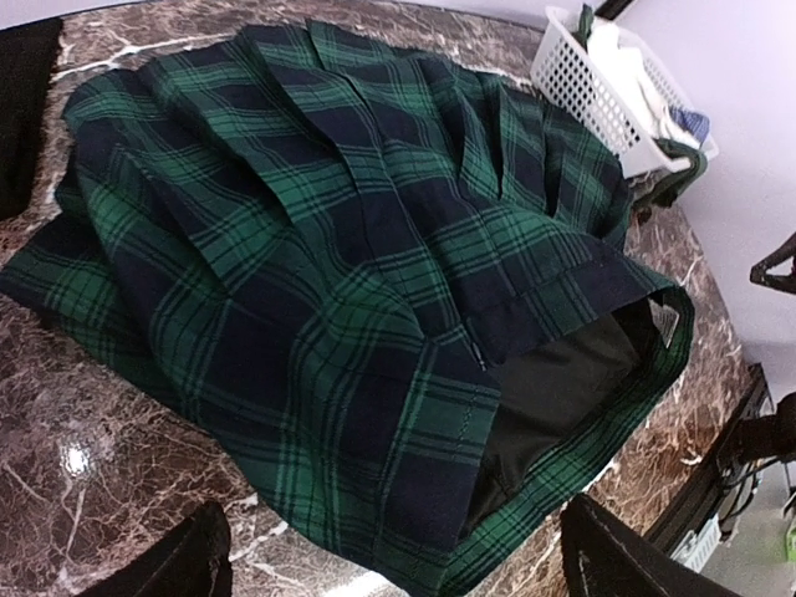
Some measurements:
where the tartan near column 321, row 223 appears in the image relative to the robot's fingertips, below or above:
above
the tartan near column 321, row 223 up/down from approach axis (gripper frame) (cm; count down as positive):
-2.8
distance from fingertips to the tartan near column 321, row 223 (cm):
18.7
